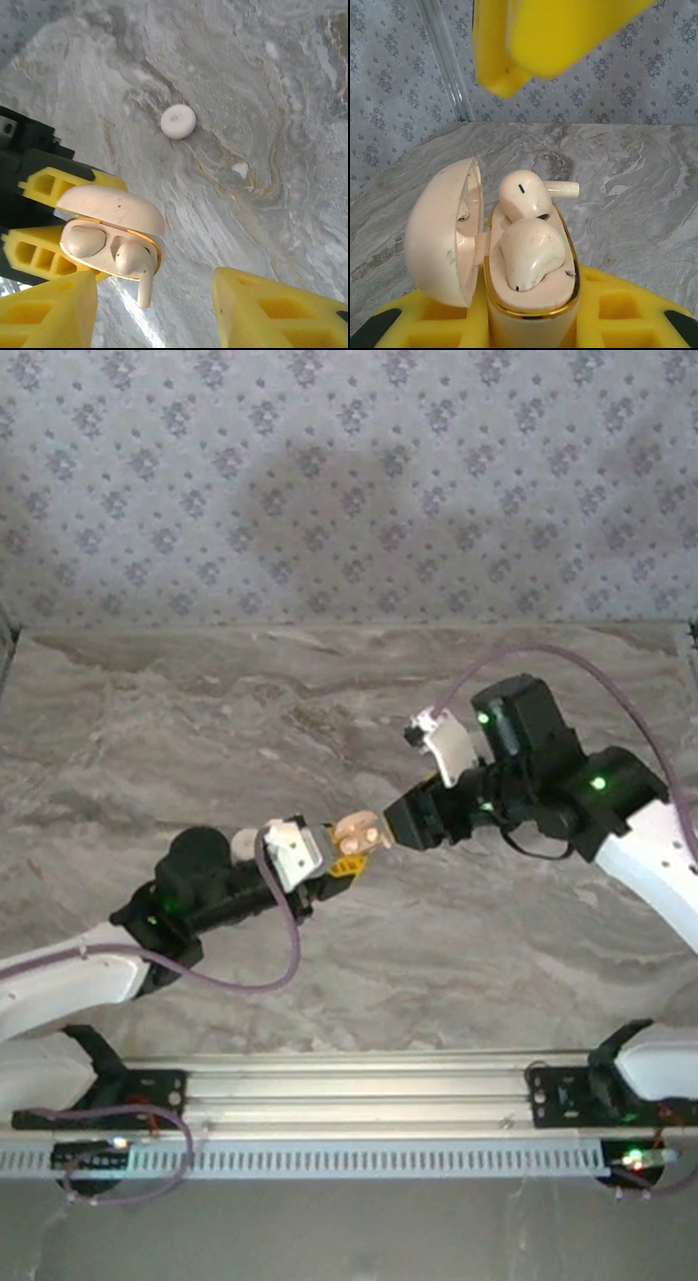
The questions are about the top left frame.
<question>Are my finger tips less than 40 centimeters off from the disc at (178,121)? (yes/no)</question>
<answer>Yes</answer>
